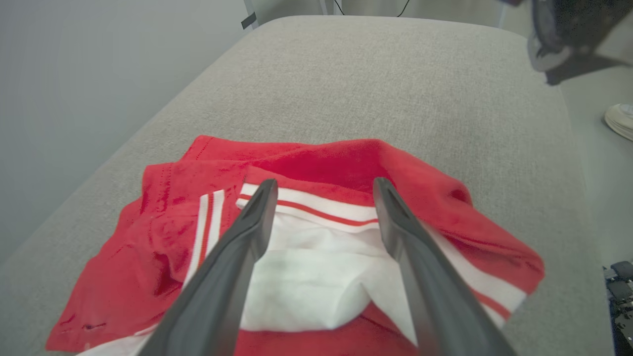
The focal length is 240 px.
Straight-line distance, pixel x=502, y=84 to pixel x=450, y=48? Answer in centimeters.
10 centimeters
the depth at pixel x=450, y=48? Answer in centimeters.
37 centimeters
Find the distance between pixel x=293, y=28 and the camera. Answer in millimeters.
465 millimeters
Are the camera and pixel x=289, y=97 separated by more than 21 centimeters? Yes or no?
yes
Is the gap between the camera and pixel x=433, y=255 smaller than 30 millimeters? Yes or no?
no
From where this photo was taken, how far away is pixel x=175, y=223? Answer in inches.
6 inches
